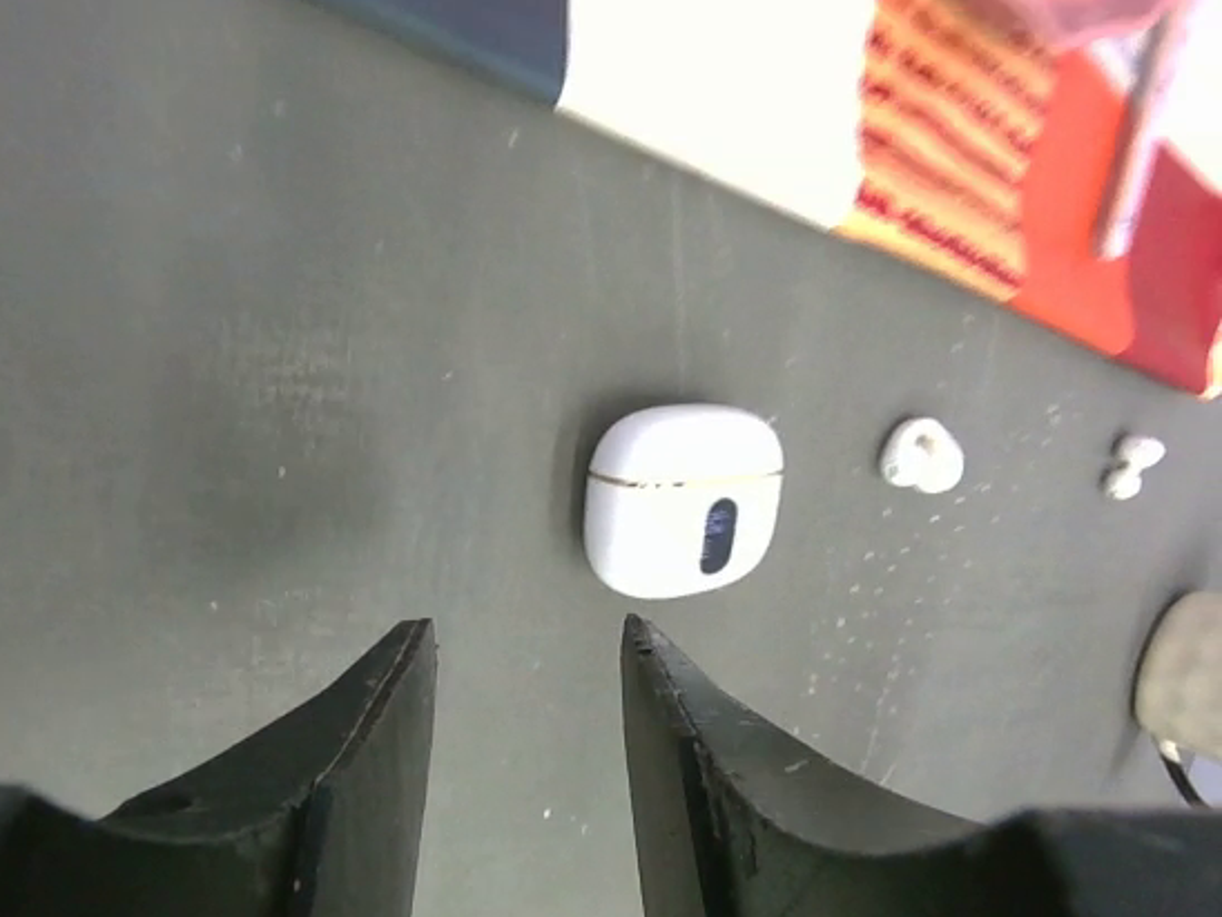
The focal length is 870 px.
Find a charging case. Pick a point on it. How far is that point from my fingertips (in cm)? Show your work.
Where the fingertips would meet: at (525, 642), depth ~ 14.9 cm
Charging case: at (683, 478), depth ~ 19.3 cm
Forward = object depth - fingertip depth = 19.3 - 14.9 = 4.4 cm
Right of the fingertips ~ 3.5 cm
Down from the fingertips ~ -3.1 cm
Distance = sqrt(forward**2 + right**2 + down**2) = sqrt(4.4**2 + 3.5**2 + (-3.1)**2) = 6.4 cm
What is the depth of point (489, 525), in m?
0.194
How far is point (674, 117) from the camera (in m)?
0.191
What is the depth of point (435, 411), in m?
0.178
